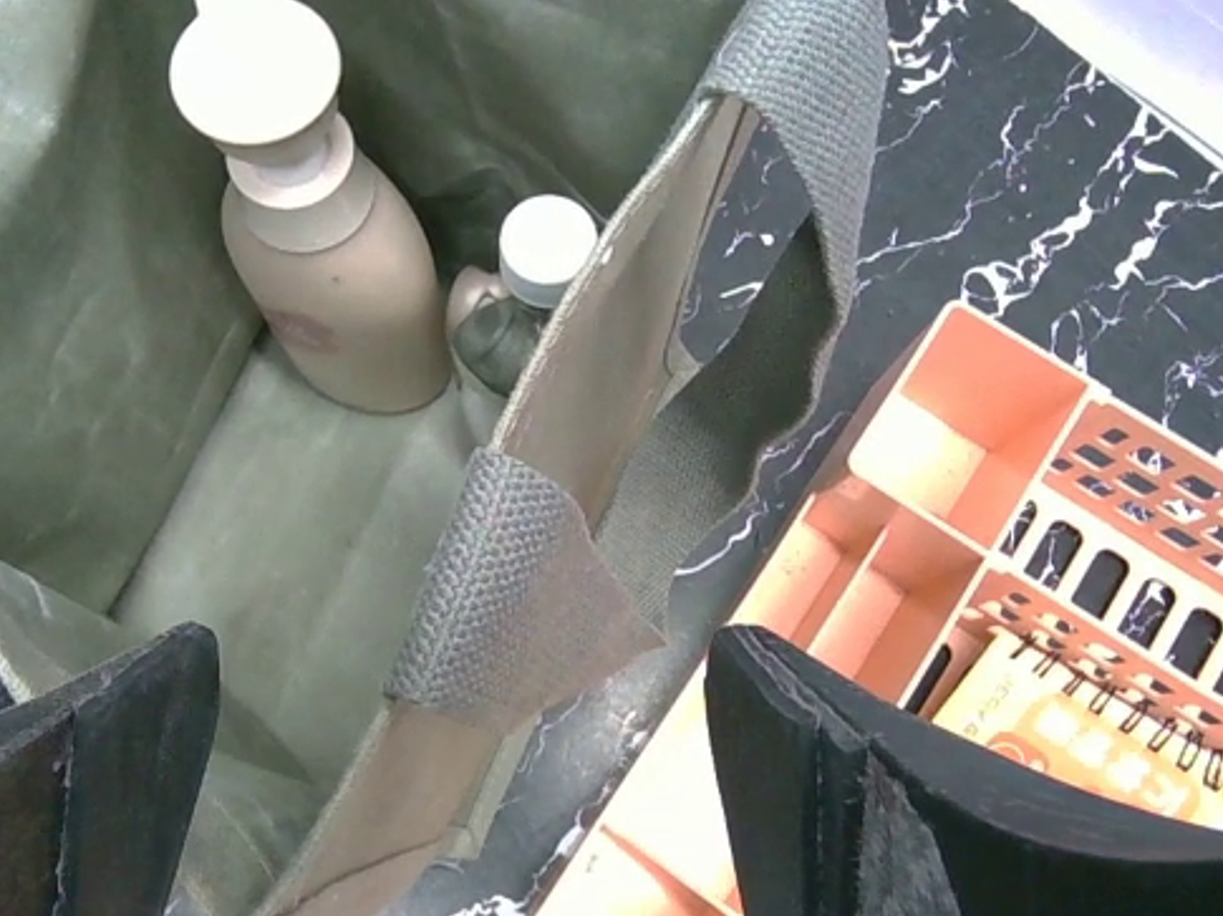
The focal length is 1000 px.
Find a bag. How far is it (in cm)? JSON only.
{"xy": [13, 430], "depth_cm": 31.2}
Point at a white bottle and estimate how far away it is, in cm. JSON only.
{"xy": [326, 243], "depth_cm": 33.3}
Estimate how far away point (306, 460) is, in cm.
46.2
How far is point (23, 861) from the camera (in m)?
0.087
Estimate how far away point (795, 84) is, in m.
0.162
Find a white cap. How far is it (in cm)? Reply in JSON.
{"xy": [545, 240], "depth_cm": 30.6}
